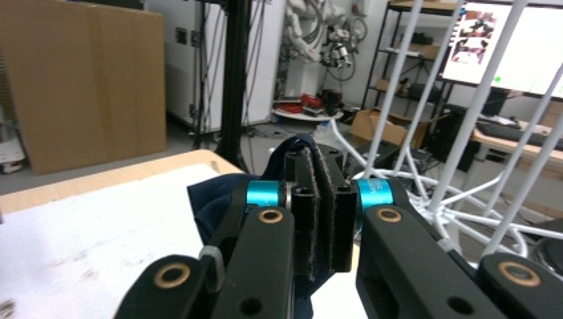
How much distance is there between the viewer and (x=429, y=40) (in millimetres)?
2691

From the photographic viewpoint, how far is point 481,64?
132.3 centimetres

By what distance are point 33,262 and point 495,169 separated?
178.6 centimetres

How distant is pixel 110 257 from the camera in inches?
14.36

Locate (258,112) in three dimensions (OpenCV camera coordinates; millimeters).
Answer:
(-211, -429, 2659)

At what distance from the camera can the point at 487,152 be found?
4.762 ft

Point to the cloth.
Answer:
[219,200]

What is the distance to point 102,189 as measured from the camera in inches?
19.32

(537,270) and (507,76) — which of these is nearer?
(537,270)

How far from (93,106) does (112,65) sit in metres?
0.259

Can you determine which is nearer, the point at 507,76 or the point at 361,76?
the point at 507,76

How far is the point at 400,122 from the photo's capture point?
2.605 m

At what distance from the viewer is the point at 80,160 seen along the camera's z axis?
170.7 cm

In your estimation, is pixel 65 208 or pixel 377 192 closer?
pixel 377 192

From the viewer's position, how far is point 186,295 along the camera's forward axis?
49mm

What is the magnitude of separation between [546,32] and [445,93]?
5.140 ft

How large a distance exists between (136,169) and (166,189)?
114mm

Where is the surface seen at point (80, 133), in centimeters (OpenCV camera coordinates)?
(-115.9, -14.7, 165.3)
